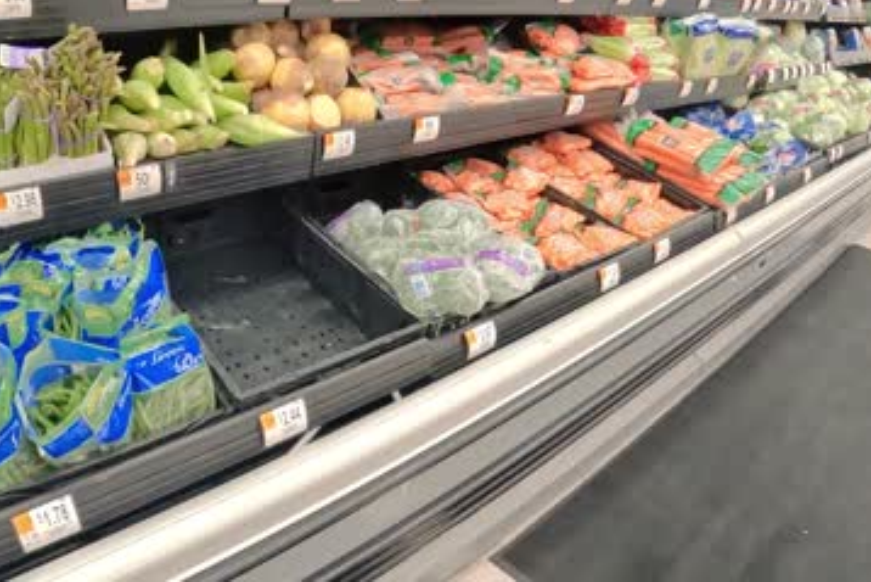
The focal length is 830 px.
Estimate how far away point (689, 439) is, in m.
2.017
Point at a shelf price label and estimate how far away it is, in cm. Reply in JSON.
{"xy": [47, 524], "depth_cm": 99.3}
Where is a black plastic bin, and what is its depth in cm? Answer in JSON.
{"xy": [273, 295], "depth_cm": 157.4}
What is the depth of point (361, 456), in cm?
127.0
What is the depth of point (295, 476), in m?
1.211
